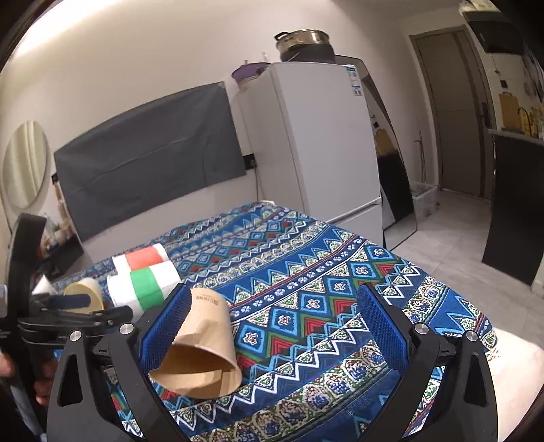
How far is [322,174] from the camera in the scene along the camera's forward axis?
823mm

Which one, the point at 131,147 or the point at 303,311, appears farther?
the point at 131,147

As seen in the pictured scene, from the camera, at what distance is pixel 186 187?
109.7 centimetres

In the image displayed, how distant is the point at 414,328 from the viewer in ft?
0.20

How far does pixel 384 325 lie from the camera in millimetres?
73

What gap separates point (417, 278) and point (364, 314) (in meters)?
0.13

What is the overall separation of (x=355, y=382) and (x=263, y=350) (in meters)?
0.08

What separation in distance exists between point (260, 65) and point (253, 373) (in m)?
1.14

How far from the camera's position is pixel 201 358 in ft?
0.51

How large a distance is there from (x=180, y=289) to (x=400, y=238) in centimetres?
172.7

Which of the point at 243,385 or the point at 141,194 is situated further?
the point at 141,194

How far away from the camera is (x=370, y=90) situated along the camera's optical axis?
128.8 cm

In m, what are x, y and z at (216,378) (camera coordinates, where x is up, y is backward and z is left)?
(-0.125, -0.134, 0.045)

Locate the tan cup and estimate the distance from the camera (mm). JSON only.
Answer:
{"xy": [204, 343], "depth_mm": 109}

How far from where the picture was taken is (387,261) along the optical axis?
220 mm

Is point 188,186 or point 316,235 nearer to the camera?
point 316,235

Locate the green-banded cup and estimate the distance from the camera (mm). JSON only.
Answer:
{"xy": [146, 286], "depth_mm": 204}

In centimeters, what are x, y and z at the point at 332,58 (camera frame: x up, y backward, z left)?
(82.9, -75.5, -30.3)

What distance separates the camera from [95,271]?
406mm

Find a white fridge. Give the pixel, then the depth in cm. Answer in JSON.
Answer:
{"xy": [323, 143], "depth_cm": 78.8}
